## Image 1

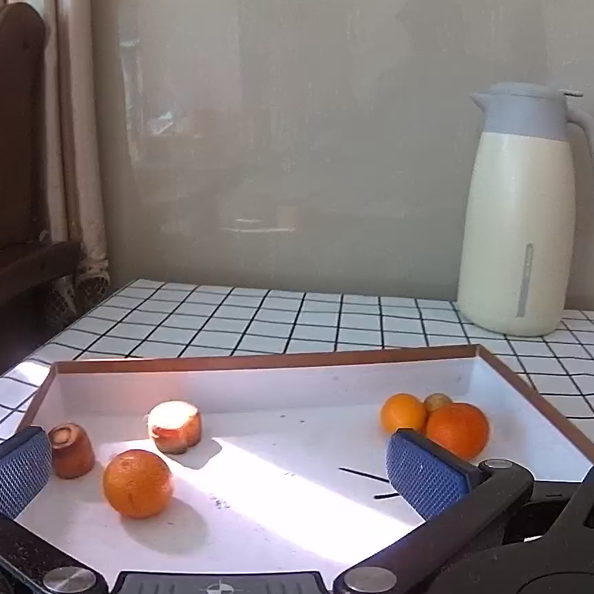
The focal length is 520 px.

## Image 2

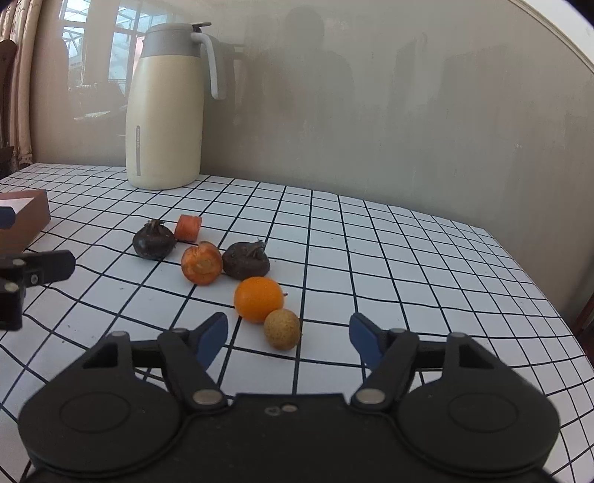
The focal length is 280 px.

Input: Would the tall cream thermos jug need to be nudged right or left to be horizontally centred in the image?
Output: right
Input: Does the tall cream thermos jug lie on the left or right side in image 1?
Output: right
